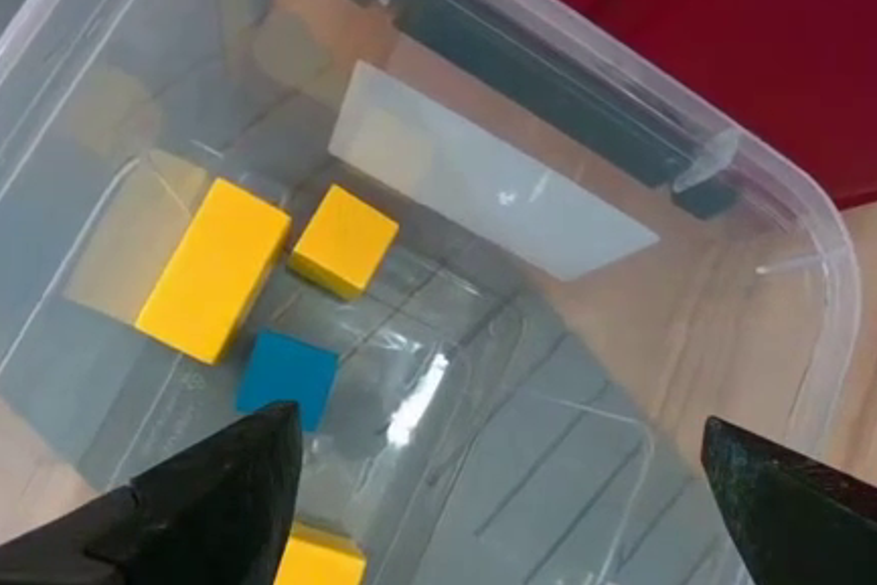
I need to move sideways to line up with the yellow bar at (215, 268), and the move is 89 millimeters to the left.
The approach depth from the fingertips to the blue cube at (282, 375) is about 134 millimeters.
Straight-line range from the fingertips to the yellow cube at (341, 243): 153 millimeters.
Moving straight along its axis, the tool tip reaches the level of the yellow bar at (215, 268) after 128 millimeters.
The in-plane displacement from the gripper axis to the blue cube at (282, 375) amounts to 70 millimeters to the left and 53 millimeters down.
